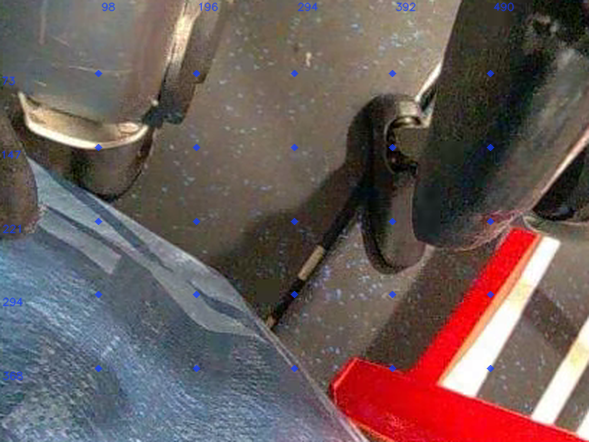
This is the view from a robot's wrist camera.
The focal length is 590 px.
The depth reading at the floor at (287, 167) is 66 centimeters.
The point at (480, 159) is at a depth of 7 centimeters.
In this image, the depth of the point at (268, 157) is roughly 66 centimeters.
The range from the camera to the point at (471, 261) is 72 centimeters.
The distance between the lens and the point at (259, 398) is 23 centimeters.
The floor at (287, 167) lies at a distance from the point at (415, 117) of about 15 centimeters.
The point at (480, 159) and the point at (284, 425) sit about 17 centimeters from each other.
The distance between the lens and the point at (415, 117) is 64 centimeters.
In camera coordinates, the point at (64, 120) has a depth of 27 centimeters.
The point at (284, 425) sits 22 centimeters from the camera.
